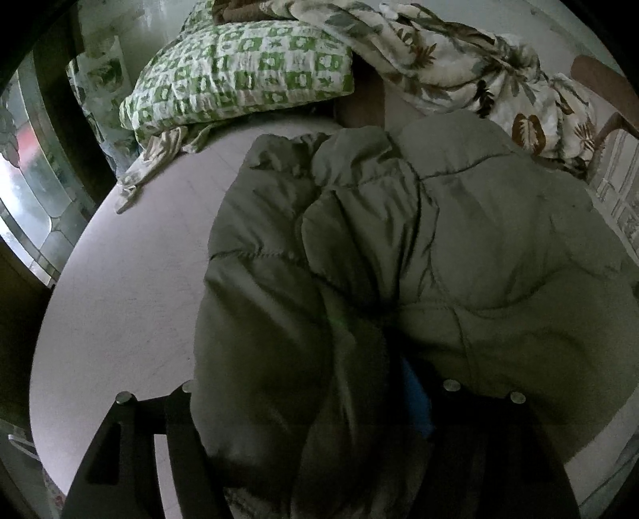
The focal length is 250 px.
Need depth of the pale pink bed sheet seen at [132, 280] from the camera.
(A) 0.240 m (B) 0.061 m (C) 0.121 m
A
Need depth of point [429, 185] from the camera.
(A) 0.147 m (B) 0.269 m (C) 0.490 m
A
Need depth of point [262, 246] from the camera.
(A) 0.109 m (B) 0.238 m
A
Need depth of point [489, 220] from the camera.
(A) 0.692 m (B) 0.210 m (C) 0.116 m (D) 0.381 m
C
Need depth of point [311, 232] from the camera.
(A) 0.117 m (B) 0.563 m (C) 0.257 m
A
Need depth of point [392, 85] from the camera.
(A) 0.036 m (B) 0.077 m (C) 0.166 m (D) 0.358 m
D
